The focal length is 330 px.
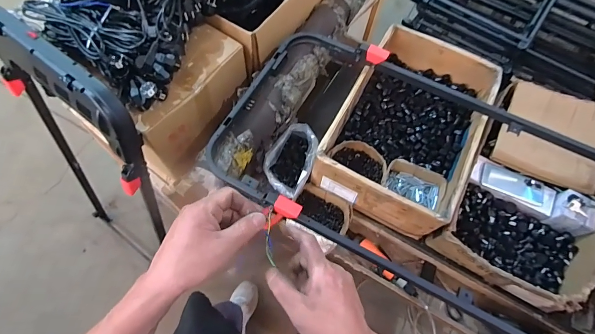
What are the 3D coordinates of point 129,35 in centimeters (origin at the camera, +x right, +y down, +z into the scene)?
(-39.0, -30.5, 75.5)

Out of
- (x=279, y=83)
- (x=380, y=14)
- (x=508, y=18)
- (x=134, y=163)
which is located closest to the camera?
(x=134, y=163)

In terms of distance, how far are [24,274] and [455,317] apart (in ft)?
6.005

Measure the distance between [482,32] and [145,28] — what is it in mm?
1520

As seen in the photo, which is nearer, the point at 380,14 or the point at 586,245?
the point at 586,245

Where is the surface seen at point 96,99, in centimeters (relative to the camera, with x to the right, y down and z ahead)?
(-39.7, -13.3, 64.5)

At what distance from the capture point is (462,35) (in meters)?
1.635

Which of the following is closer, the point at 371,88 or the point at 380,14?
the point at 371,88

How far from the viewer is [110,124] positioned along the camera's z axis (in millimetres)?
660

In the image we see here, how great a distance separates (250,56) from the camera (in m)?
0.883

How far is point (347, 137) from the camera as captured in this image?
985mm

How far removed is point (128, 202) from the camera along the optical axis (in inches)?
64.10

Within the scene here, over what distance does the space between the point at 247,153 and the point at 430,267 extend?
0.584 m

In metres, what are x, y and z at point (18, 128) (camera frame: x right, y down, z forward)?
(-1.381, -0.189, 1.613)

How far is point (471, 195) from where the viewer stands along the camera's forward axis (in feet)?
2.950

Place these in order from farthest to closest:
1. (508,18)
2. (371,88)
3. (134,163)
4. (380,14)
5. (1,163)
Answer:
(380,14) → (508,18) → (1,163) → (371,88) → (134,163)

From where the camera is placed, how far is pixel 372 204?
0.855 metres

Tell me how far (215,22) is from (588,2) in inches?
98.91

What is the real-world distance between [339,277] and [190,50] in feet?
2.302

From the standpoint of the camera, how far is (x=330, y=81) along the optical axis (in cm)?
118.4

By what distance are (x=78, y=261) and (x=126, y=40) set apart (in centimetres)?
129.5

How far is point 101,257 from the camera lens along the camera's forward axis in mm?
1583

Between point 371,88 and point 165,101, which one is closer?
point 165,101
